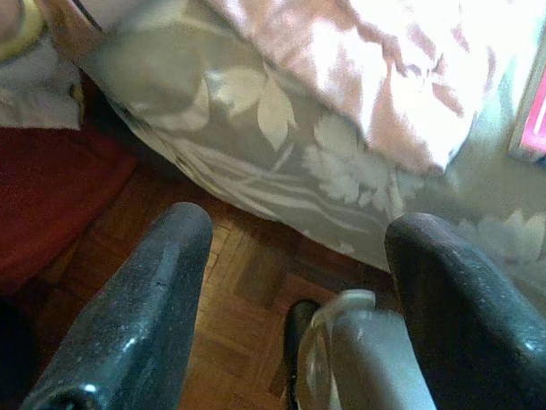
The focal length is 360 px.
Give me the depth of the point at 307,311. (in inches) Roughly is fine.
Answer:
Somewhere near 24in.
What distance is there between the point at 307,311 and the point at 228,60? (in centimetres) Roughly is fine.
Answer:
46cm or so.
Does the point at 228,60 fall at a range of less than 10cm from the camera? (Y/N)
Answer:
N
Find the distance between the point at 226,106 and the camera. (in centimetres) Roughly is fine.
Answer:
The depth is 28cm.
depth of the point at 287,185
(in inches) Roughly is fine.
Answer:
Maybe 13in.
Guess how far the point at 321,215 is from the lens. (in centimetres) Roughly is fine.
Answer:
Close to 35cm.
